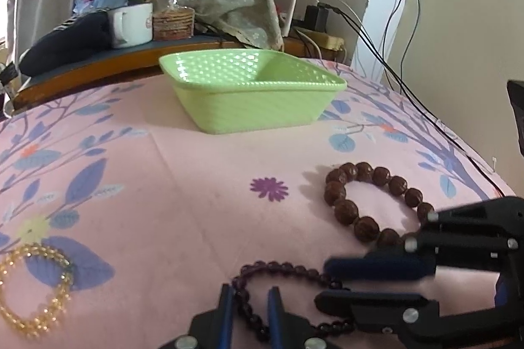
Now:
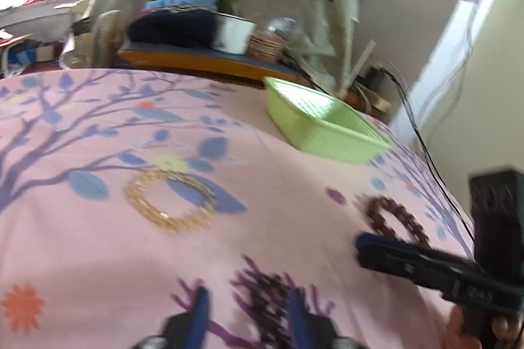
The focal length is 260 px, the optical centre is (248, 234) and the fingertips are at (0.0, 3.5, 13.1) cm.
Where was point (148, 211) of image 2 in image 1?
[6, 315]
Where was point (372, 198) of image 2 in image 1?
[332, 170]
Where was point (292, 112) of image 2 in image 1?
[182, 89]
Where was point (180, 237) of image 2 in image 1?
[37, 343]
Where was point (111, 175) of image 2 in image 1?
out of view
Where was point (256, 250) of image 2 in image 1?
[124, 344]
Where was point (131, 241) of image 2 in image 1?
out of view
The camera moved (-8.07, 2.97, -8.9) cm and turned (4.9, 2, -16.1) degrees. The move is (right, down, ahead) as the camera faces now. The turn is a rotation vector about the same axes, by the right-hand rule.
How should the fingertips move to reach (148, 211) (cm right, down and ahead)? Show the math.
Match in image 1: (6, 315)
Lens distortion: too large to triangulate
Depth ≈ 17.8 cm
Right of the camera ≈ -7.2 cm
Down from the camera ≈ -1.7 cm
Offset = (right, down, depth) − fingertips = (-7.2, -1.7, 17.8) − (0.0, 3.5, 13.1) = (-7.2, -5.2, 4.7) cm
Between the fingers? no
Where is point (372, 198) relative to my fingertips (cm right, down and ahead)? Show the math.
Match in image 1: (332, 170)
Lens distortion: too large to triangulate
Depth ≈ 27.7 cm
Right of the camera ≈ 14.4 cm
Down from the camera ≈ -4.3 cm
Offset = (right, down, depth) − fingertips = (14.4, -4.3, 27.7) − (0.0, 3.5, 13.1) = (14.4, -7.8, 14.6) cm
Between the fingers? no
